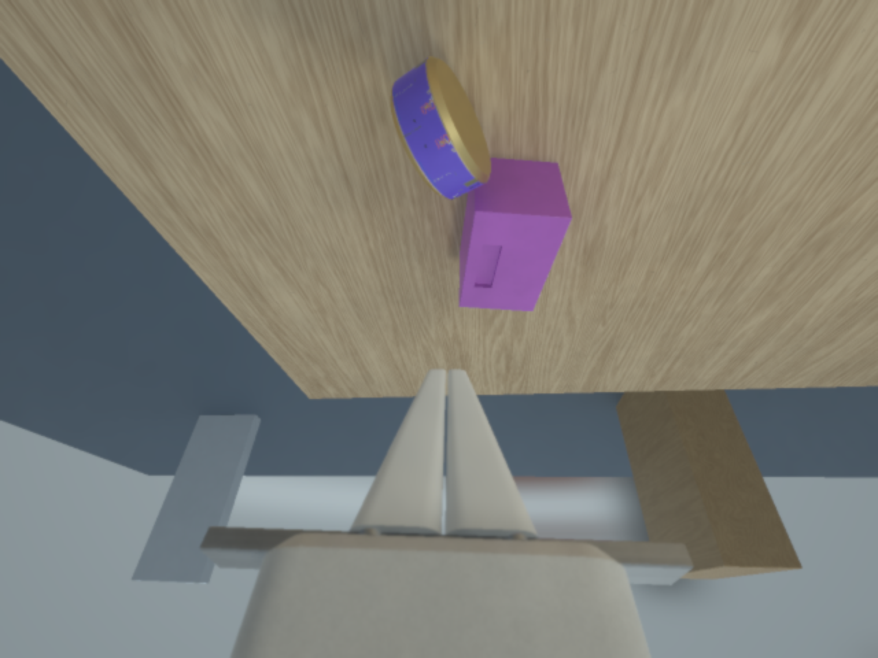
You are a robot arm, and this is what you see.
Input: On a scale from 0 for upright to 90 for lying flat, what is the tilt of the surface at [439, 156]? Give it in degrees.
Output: 81°
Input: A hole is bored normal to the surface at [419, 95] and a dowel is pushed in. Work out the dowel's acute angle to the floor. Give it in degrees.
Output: 31°
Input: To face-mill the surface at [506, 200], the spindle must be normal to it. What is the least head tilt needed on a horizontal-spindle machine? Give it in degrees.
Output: 0°
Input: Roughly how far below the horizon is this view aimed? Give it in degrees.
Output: 35°
